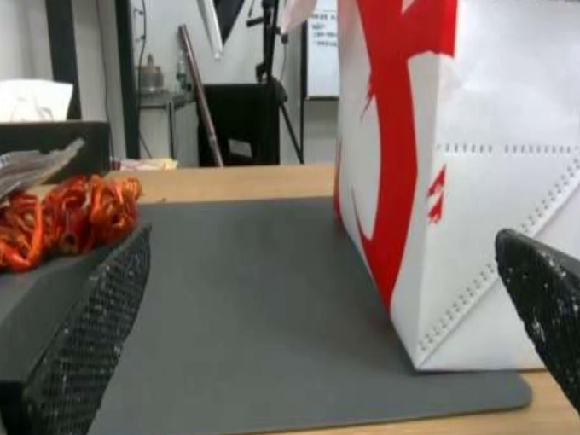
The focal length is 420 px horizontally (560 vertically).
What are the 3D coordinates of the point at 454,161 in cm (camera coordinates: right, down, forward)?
(8.2, -2.1, 20.8)

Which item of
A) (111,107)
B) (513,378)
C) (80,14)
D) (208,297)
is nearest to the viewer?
(513,378)

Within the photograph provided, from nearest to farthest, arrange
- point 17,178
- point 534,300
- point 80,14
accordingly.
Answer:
1. point 534,300
2. point 17,178
3. point 80,14

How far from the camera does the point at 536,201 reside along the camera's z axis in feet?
0.700

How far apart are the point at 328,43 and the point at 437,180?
8.122 feet

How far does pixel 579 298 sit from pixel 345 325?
201 millimetres

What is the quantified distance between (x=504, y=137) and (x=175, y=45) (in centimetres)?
259.3

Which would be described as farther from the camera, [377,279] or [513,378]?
[377,279]

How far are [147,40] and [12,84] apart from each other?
1903 millimetres

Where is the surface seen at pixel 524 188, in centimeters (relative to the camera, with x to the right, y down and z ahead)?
(12.0, -1.1, 21.2)

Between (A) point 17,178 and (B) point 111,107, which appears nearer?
(A) point 17,178

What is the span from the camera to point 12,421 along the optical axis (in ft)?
0.227

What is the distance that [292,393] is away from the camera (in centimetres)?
22.5

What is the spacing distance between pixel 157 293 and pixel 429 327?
8.41 inches

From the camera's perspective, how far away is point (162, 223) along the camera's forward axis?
0.495 m

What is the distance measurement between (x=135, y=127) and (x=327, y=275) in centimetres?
122.0

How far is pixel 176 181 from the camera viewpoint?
69.9 cm

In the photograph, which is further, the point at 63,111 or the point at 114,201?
the point at 63,111

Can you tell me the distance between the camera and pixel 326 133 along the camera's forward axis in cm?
291.0

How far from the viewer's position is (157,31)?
98.18 inches

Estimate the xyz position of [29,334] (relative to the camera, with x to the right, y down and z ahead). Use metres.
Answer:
(-0.049, 0.016, 0.076)

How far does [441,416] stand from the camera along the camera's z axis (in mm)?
203

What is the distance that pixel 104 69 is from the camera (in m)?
1.213
